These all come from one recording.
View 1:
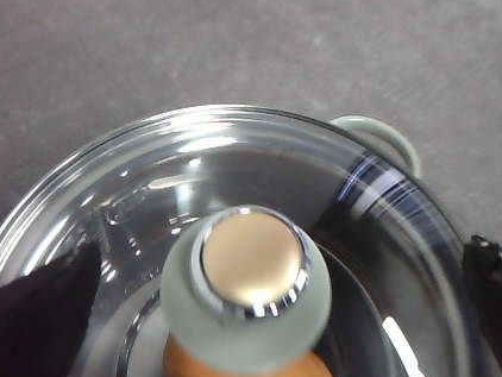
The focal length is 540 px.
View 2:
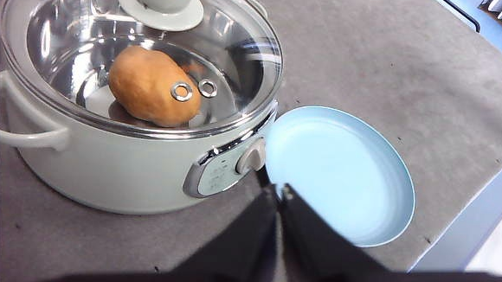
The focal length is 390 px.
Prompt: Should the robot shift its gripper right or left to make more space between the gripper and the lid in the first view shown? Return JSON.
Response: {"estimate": "left"}

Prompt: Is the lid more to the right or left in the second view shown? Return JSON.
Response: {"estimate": "left"}

